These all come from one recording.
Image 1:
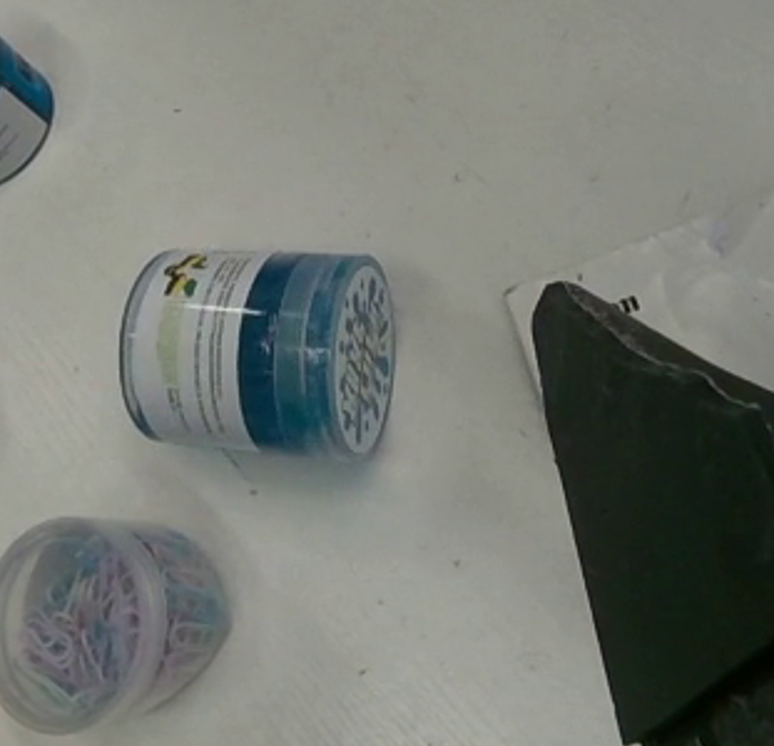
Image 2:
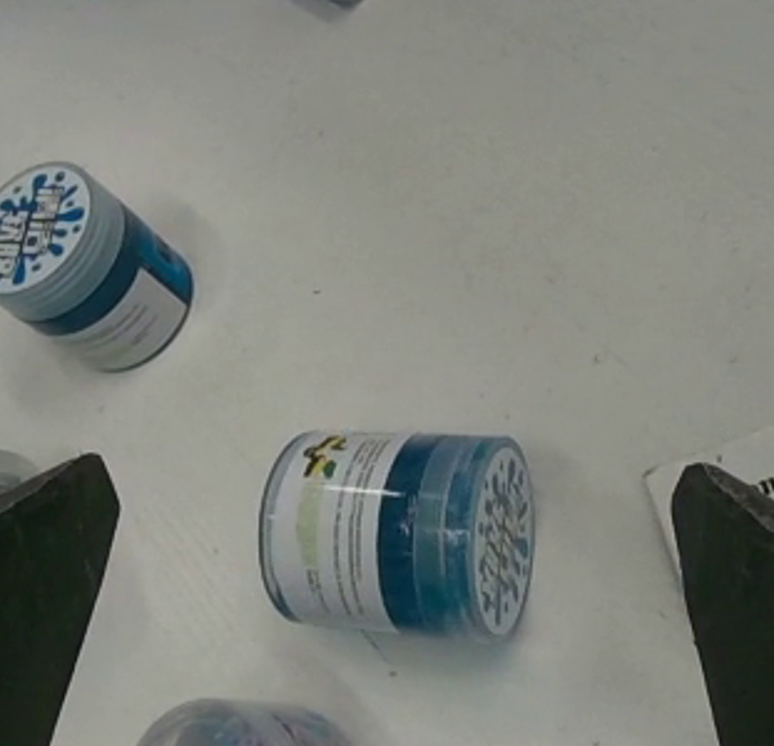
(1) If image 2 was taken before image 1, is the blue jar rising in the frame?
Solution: Yes
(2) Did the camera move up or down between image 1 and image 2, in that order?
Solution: Up
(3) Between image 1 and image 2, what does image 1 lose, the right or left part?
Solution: Left
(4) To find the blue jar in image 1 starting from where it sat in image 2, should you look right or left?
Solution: Left
